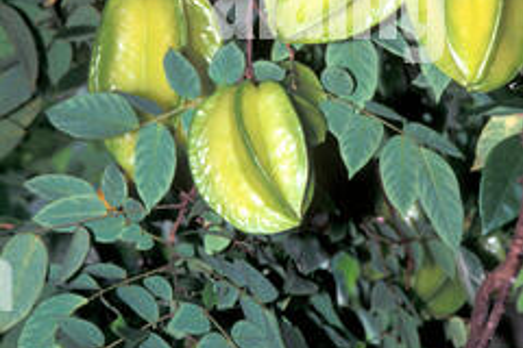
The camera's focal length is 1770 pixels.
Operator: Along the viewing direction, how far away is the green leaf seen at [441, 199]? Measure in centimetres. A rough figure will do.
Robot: Looks like 95 centimetres.
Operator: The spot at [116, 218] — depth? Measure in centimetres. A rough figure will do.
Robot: It's about 97 centimetres away.
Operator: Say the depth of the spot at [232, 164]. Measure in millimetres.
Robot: Looks like 850 millimetres.
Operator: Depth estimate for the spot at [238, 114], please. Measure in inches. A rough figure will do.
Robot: Maybe 34 inches.
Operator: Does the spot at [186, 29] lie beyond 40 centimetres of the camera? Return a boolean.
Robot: True
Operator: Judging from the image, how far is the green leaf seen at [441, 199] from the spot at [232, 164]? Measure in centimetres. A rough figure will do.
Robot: Estimated: 15 centimetres.
